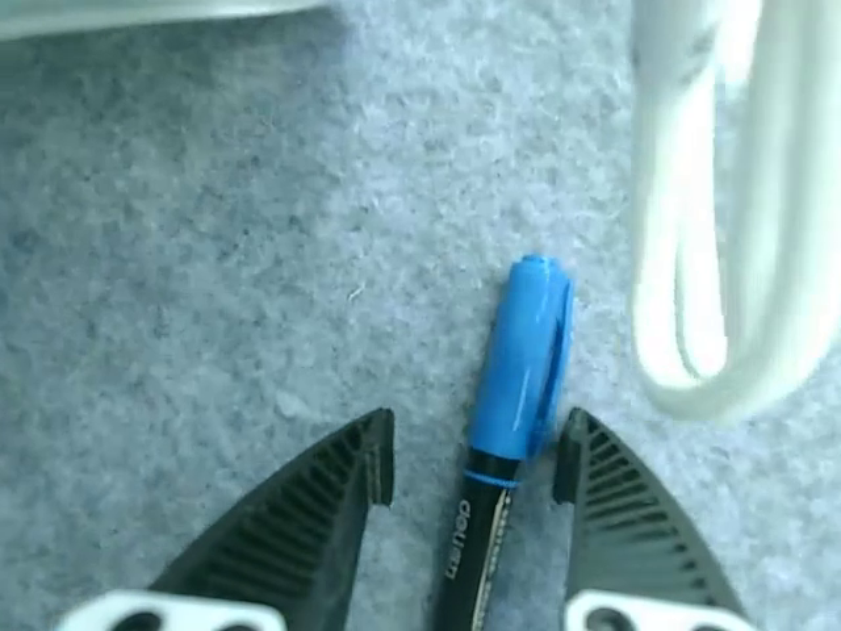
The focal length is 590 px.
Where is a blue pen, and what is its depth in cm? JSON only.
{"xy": [530, 341], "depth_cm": 11.9}
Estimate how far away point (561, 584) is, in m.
0.125
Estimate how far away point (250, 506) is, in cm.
9.3
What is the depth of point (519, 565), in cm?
12.5
